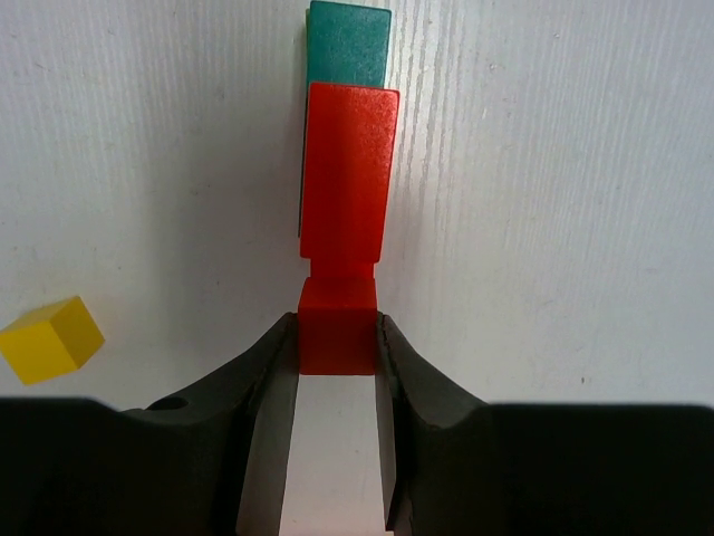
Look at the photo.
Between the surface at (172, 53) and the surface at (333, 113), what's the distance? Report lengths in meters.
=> 0.088
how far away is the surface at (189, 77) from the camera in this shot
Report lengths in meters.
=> 0.168
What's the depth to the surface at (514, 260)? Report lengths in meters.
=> 0.204
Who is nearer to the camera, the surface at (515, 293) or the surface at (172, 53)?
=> surface at (172, 53)
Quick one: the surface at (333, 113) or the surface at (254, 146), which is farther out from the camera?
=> surface at (254, 146)
